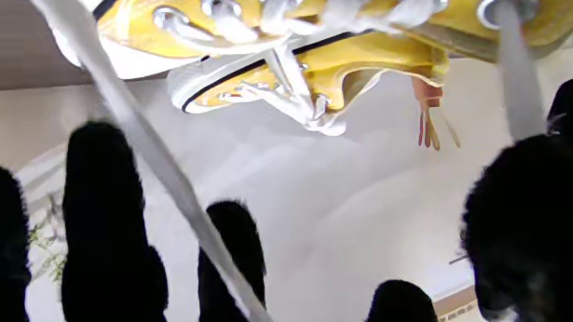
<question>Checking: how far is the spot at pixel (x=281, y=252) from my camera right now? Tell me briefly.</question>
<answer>Estimated at 62.4cm.</answer>
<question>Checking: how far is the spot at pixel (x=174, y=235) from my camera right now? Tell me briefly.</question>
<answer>Estimated at 54.4cm.</answer>
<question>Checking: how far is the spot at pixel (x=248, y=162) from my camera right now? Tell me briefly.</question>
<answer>Estimated at 62.0cm.</answer>
